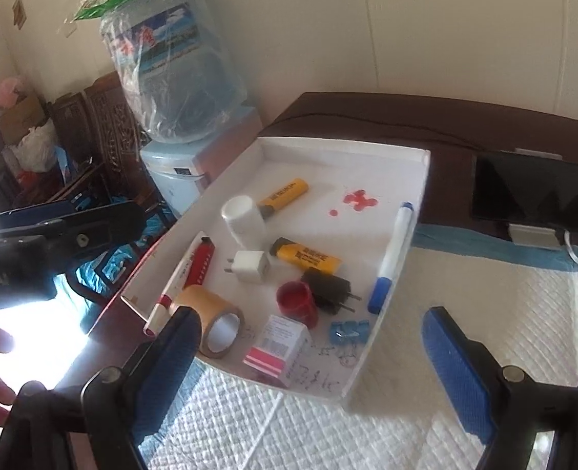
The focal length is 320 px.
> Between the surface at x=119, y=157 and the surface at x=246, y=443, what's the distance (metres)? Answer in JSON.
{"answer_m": 1.249}
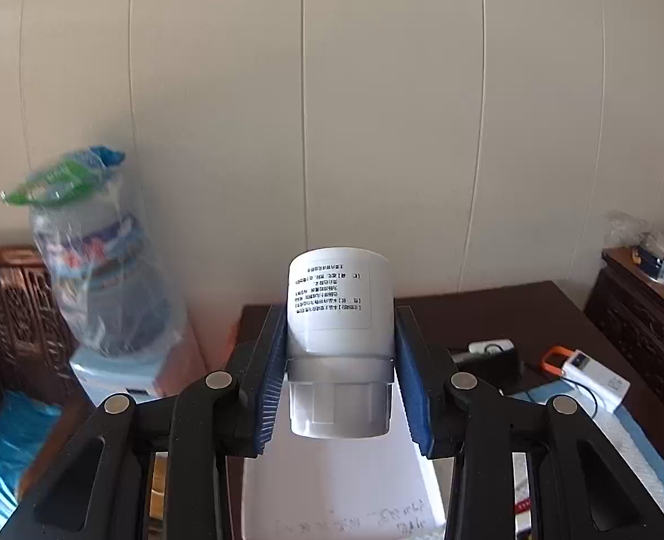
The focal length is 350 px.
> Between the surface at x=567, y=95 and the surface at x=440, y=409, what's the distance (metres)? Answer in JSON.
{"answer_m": 0.893}
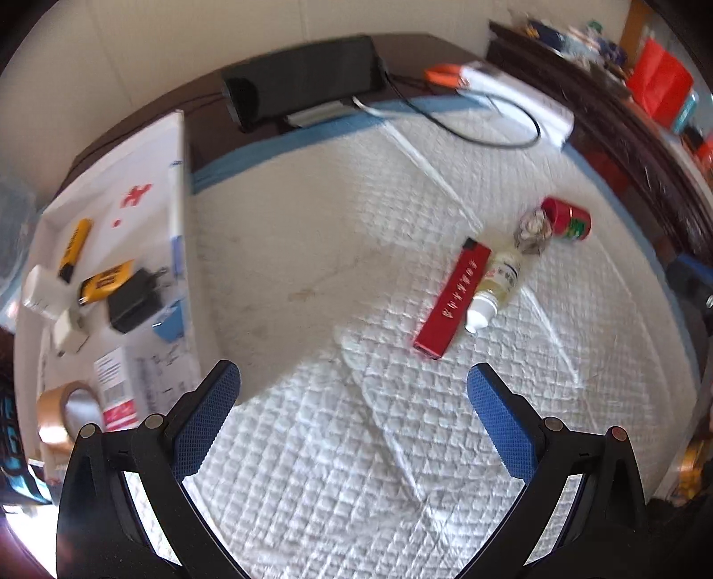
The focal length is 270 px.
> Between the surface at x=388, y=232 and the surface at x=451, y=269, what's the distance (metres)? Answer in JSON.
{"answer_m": 0.046}
